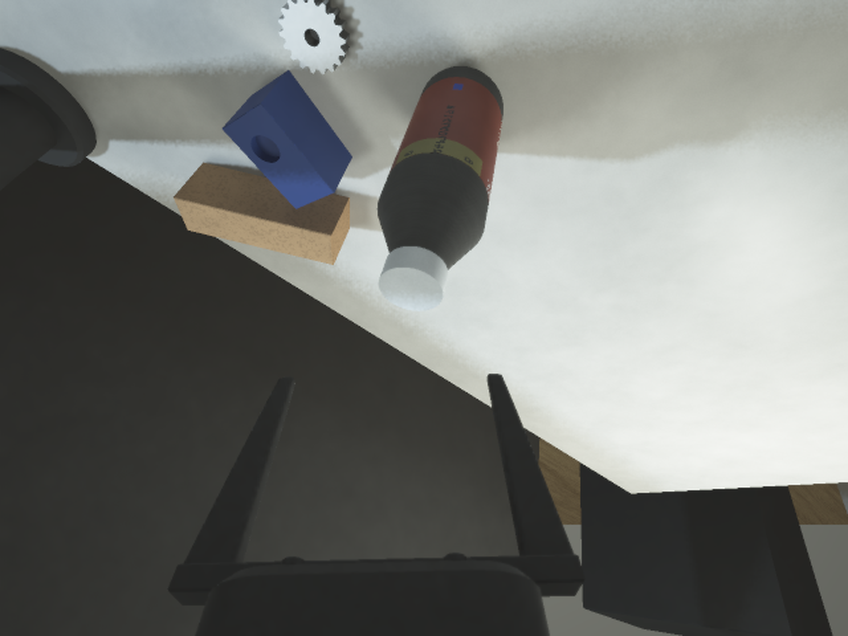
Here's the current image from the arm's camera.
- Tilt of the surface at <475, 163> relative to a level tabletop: 90°
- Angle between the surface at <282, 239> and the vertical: 90°
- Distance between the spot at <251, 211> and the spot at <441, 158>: 0.198 m
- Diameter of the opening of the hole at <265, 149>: 0.020 m
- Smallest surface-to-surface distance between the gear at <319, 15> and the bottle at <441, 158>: 0.052 m
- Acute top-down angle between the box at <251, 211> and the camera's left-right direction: 8°
